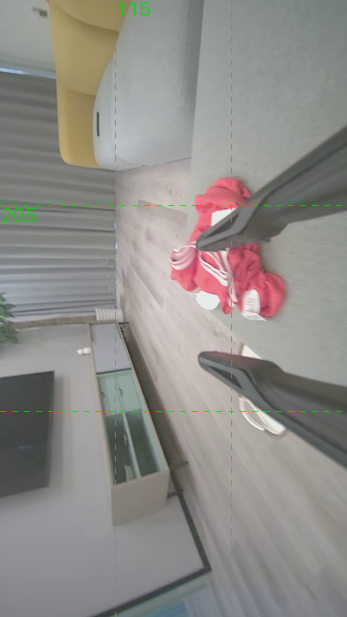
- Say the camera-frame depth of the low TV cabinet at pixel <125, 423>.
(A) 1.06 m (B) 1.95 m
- (B) 1.95 m
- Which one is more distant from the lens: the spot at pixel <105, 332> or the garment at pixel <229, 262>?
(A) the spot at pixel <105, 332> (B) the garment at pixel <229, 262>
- (A) the spot at pixel <105, 332>
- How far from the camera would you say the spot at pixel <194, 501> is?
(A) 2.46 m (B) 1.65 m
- (B) 1.65 m
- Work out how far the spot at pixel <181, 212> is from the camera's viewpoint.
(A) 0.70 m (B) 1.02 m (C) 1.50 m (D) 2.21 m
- (C) 1.50 m
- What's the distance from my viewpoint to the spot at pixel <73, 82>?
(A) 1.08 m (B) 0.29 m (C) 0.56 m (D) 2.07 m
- (D) 2.07 m
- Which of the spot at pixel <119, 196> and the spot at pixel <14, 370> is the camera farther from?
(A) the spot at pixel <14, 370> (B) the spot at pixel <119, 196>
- (B) the spot at pixel <119, 196>
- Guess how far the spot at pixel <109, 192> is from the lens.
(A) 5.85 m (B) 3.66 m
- (B) 3.66 m
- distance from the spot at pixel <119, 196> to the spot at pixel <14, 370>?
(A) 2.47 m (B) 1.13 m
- (A) 2.47 m
